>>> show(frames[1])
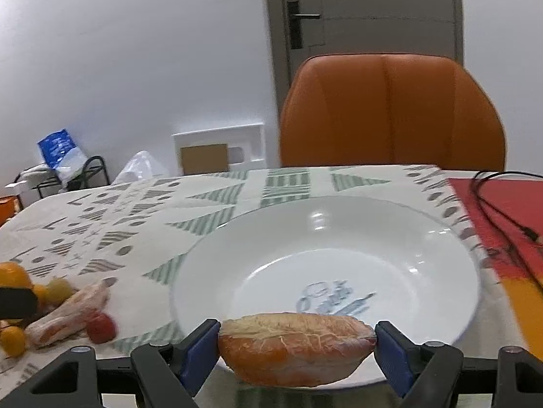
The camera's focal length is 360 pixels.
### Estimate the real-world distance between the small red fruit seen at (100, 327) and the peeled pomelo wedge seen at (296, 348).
About 18.2 centimetres

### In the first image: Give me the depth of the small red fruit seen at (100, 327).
About 23.2 centimetres

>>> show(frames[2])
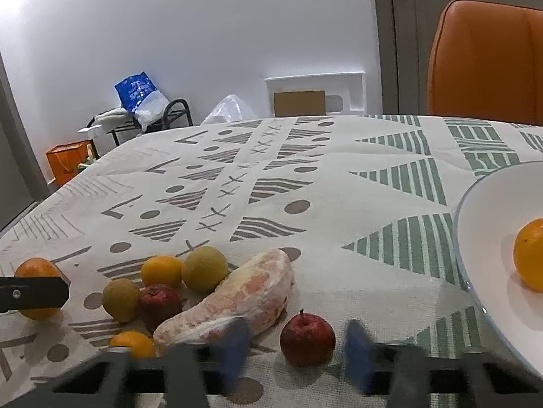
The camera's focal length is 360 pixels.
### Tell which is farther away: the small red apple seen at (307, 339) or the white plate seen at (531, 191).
The white plate

